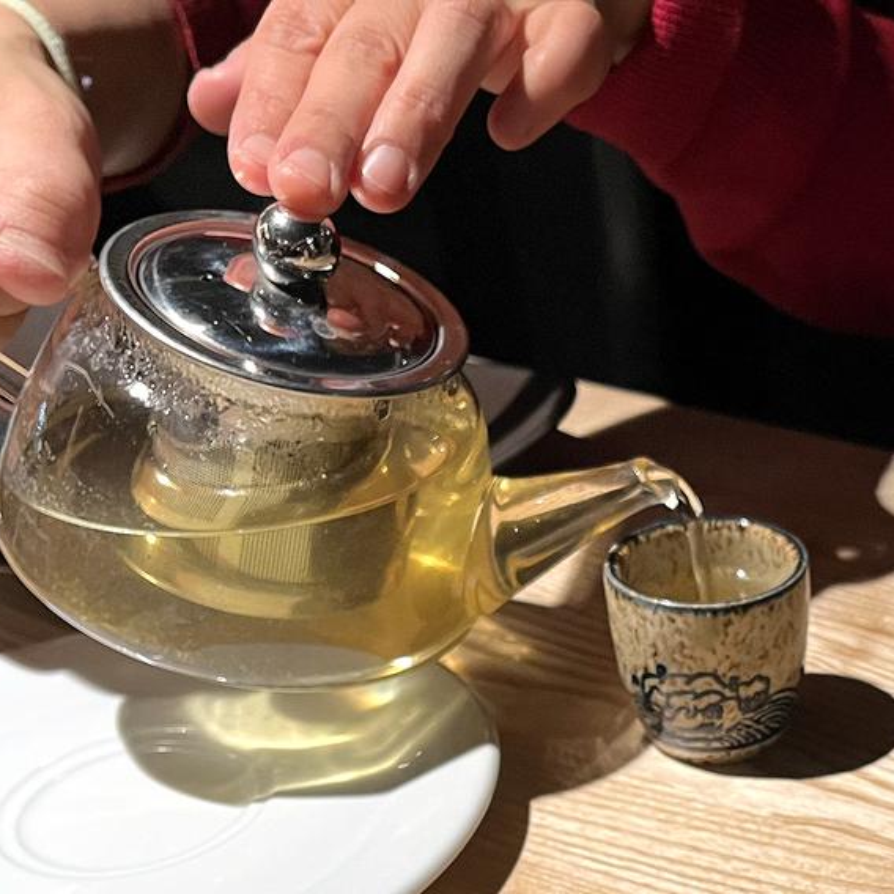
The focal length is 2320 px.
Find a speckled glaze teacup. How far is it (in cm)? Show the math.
Pixel: (713, 635)
Edge pixels: (704, 518), (720, 761)
Size in the image = √((720 - 704)² + (761 - 518)²) = 244 px
Real size ≈ 6.2 cm
Depth = focal length × real size / size in the image = 2320 × 6.2 / 244 = 59.0 cm
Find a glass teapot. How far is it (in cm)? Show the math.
Pixel: (276, 461)
Edge pixels: (21, 400), (687, 499)
Size in the image = √((687 - 21)² + (499 - 400)²) = 673 px
Real size ≈ 16.9 cm
Depth = focal length × real size / size in the image = 2320 × 16.9 / 673 = 58.3 cm
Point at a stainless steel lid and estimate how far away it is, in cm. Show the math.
Pixel: (284, 302)
Edge pixels: (101, 252), (466, 353)
Size in the image = √((466 - 101)² + (353 - 252)²) = 379 px
Real size ≈ 9.5 cm
Depth = focal length × real size / size in the image = 2320 × 9.5 / 379 = 58.2 cm
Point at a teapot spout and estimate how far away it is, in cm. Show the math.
Pixel: (570, 513)
Edge pixels: (488, 542), (679, 476)
Size in the image = √((679 - 488)² + (542 - 476)²) = 202 px
Real size ≈ 5.3 cm
Depth = focal length × real size / size in the image = 2320 × 5.3 / 202 = 60.9 cm
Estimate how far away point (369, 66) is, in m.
0.628
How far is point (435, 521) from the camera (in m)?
0.596
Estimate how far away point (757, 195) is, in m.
0.858
